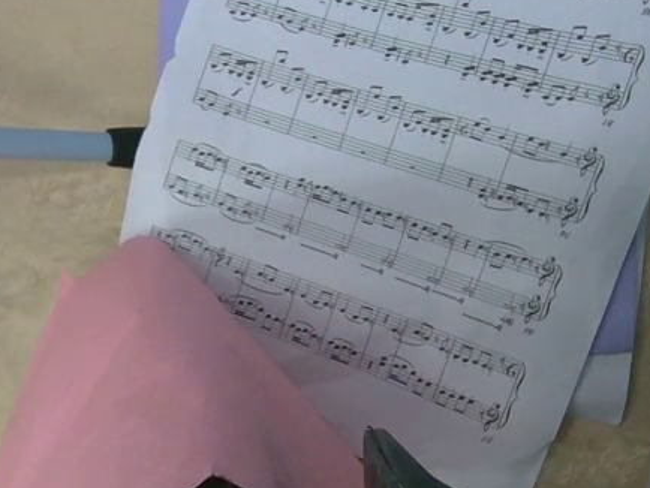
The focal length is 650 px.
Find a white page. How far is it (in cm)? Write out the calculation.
Location: (399, 144)
Edge pixels: (174, 49), (637, 222)
Apparent size = √((637 − 174)² + (222 − 49)²) = 494 px
Actual size ≈ 21.0 cm
Depth = focal length × actual size / apparent size = 650 × 21.0 / 494 = 27.6 cm
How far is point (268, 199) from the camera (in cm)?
28.5
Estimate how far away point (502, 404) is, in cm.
25.9
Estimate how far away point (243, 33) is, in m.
0.290
